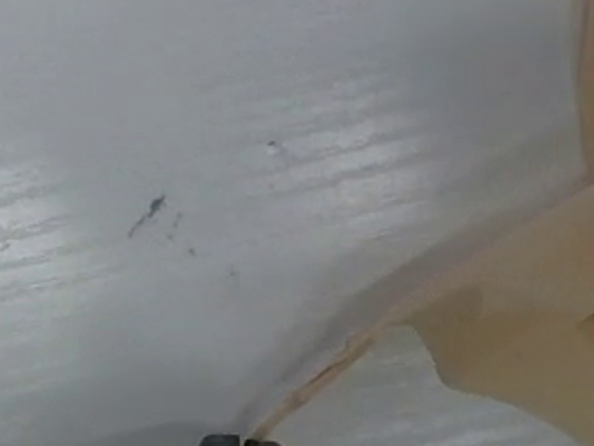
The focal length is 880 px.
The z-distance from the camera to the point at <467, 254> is 15.6cm.
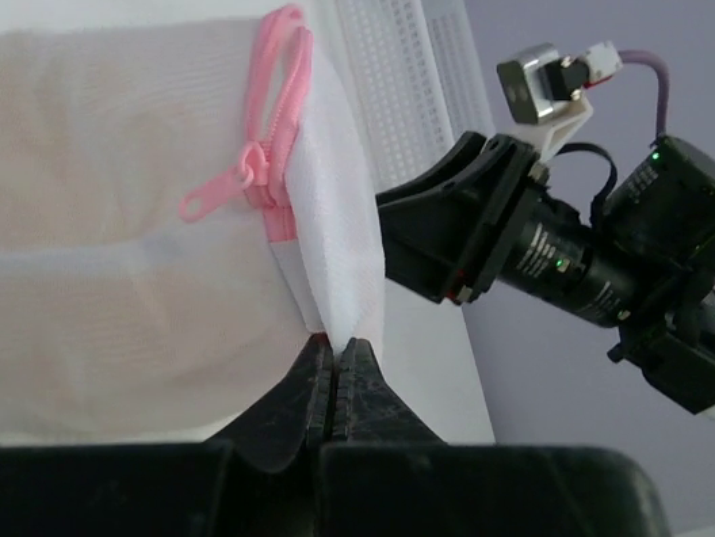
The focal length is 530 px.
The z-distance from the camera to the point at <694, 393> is 32.4cm.
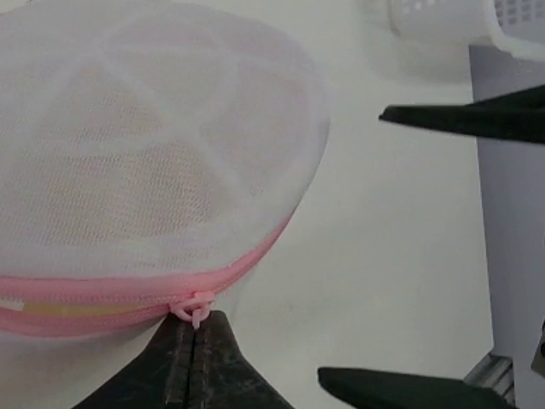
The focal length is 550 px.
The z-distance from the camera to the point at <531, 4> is 66.8cm.
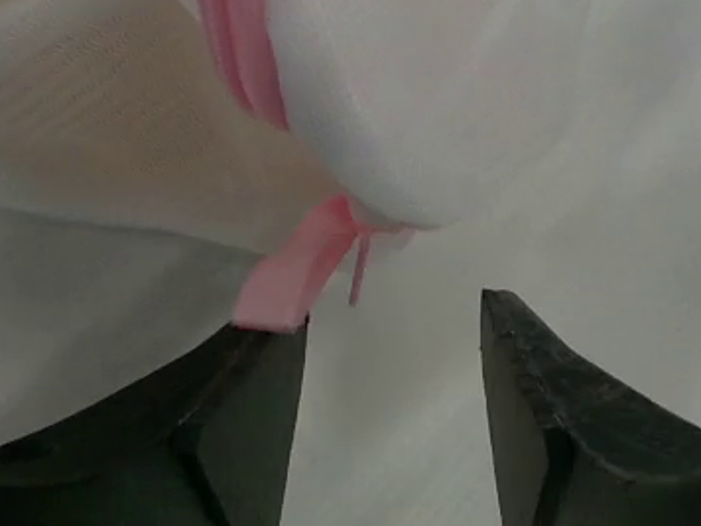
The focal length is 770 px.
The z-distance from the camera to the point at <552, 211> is 24.7cm.
